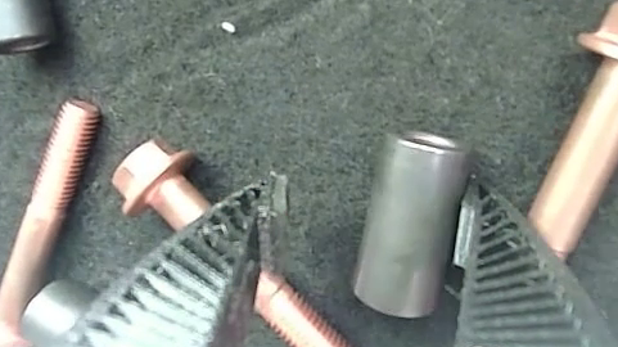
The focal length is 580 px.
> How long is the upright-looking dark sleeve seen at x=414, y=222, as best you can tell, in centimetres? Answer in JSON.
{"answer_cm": 3.8}
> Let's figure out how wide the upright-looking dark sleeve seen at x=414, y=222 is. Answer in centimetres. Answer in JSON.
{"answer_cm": 1.8}
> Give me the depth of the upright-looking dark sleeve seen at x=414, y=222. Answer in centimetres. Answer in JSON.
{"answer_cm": 11.8}
